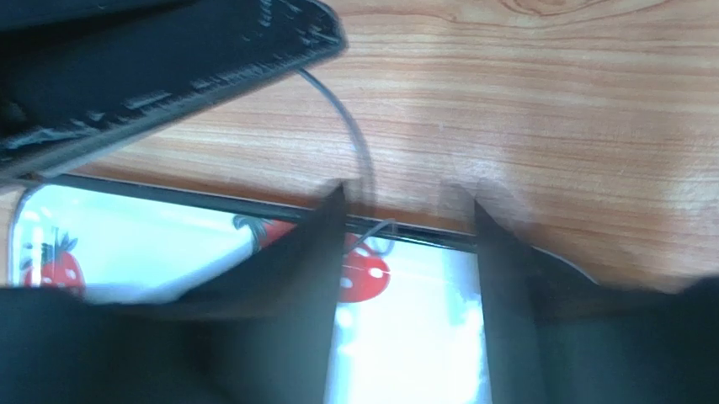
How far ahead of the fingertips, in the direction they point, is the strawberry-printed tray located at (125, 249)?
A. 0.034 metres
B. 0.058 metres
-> B
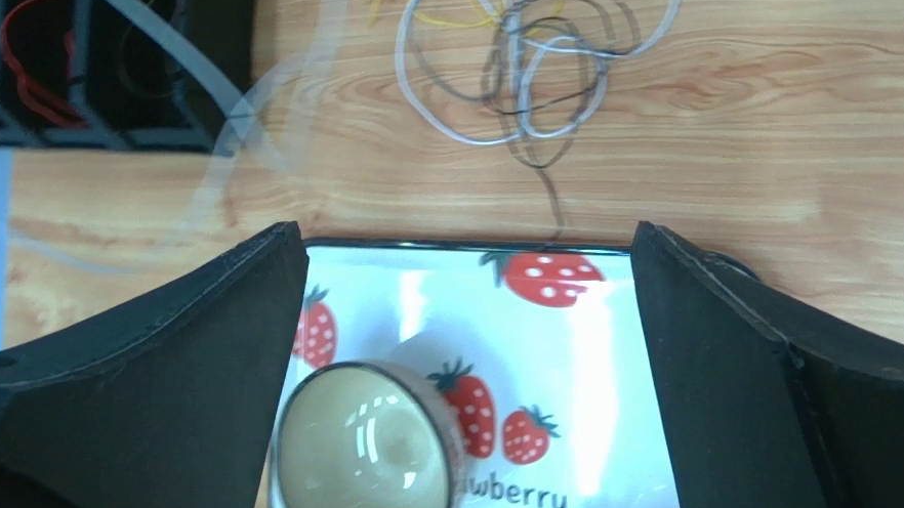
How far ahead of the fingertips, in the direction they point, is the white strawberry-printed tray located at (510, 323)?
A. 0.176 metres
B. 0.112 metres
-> B
